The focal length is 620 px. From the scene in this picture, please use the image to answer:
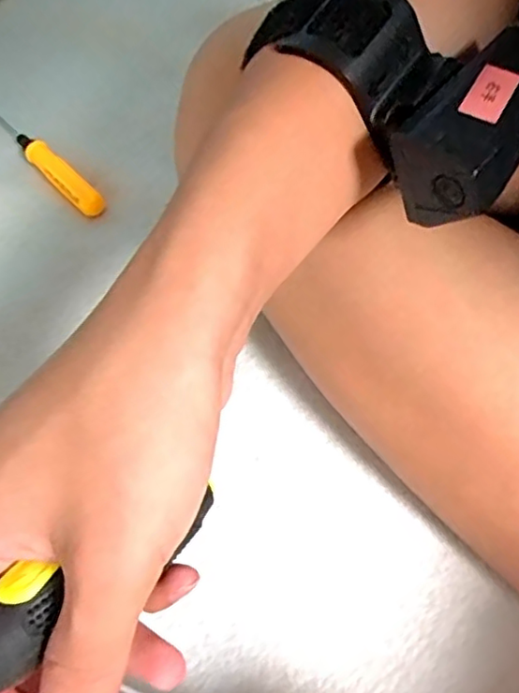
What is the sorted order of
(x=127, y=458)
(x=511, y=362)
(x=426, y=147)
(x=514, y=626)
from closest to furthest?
(x=127, y=458) → (x=426, y=147) → (x=511, y=362) → (x=514, y=626)

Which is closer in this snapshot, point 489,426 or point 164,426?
point 164,426

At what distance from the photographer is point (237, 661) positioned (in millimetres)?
257

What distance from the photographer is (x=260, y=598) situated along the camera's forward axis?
0.883ft

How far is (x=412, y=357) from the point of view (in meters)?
0.245

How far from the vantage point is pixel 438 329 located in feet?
0.786

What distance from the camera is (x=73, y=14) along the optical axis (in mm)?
475

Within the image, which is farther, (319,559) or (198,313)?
(319,559)

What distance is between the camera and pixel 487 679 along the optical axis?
0.247m

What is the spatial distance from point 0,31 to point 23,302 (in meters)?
0.248

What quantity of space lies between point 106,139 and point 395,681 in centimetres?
35.2

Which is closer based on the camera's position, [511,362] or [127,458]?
[127,458]

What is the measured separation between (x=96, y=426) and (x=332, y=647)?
16.7cm

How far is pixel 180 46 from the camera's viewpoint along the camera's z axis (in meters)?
0.462

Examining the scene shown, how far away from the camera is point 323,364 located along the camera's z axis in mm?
279

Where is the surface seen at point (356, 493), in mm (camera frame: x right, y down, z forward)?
(46, 70, 291)

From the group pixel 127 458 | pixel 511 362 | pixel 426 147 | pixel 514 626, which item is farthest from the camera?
pixel 514 626

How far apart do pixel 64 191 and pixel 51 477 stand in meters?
0.276

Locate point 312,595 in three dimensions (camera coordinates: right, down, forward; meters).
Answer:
(0.023, 0.108, 0.270)

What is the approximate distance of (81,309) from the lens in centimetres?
35.1

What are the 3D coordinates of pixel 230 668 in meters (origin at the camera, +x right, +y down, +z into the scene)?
(-0.012, 0.132, 0.256)

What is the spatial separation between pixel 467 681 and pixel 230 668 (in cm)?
9.6

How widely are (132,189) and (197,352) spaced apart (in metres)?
0.258
